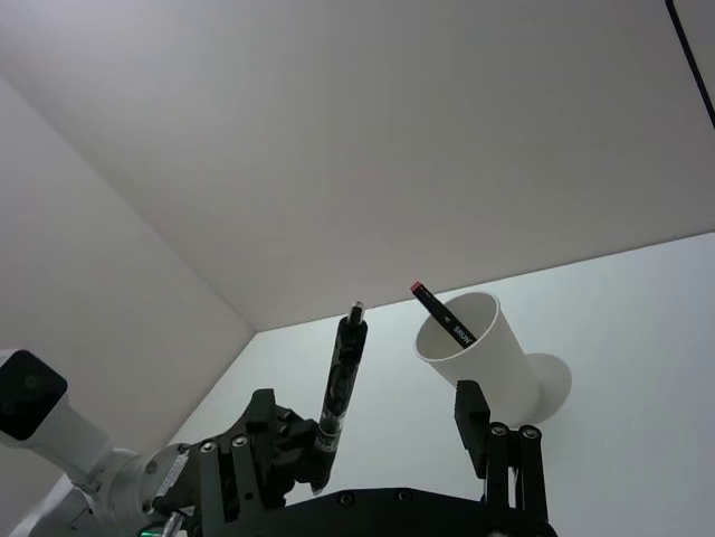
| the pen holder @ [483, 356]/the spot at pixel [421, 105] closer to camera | The pen holder @ [483, 356]. |
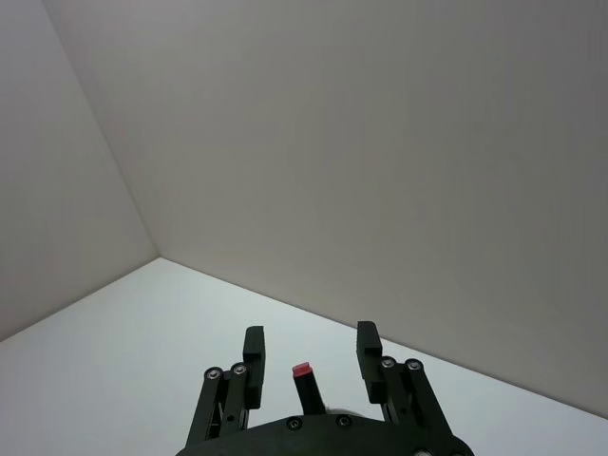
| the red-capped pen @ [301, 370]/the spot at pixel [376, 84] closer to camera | The red-capped pen @ [301, 370]. |
